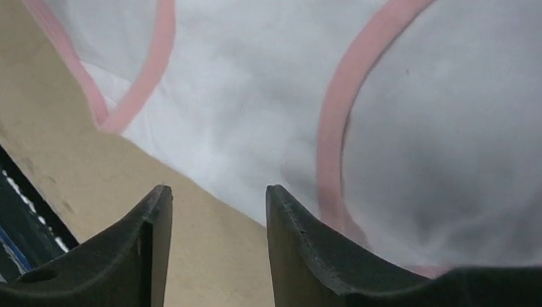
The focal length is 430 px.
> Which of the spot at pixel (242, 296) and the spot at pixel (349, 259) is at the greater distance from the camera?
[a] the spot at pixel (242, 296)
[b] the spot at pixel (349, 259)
a
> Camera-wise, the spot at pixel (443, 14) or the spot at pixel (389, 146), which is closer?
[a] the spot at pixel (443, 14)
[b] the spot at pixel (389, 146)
a
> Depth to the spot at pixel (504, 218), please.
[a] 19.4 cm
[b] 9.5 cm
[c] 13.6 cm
c
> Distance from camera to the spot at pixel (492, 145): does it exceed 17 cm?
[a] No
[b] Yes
a
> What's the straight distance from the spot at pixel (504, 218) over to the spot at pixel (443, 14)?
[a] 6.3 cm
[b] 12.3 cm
a
